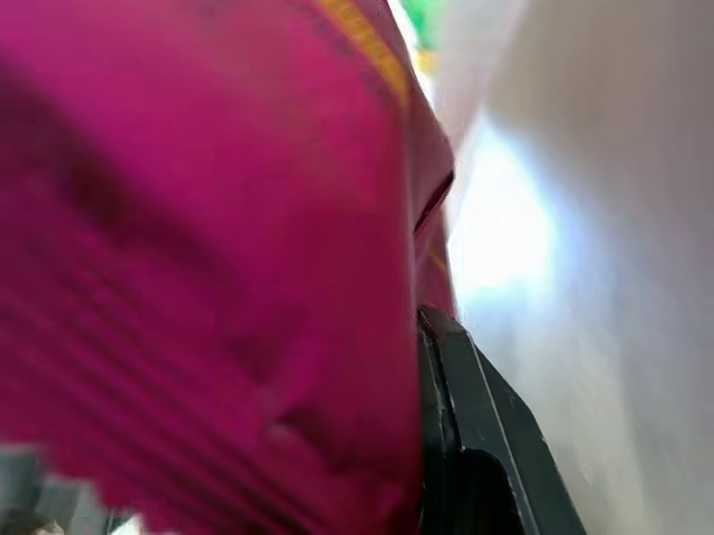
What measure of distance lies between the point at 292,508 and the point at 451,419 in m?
0.03

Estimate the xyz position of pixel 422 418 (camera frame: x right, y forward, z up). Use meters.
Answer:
(0.010, 0.064, -0.022)

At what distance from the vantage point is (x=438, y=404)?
66 millimetres

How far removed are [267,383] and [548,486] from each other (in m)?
0.04

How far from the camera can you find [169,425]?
0.06 metres

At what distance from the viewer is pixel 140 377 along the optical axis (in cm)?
6.2

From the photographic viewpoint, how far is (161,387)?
2.44 inches

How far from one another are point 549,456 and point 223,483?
0.04 meters

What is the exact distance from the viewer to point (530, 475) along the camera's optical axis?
58mm

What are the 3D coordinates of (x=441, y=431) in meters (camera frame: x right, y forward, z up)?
(0.013, 0.063, -0.024)

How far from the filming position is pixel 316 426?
6.1 cm

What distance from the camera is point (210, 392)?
0.204 ft

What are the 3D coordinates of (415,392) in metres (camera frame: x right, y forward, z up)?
(0.010, 0.065, -0.019)

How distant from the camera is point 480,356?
74 millimetres

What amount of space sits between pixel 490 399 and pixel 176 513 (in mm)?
48

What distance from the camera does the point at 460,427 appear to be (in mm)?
62
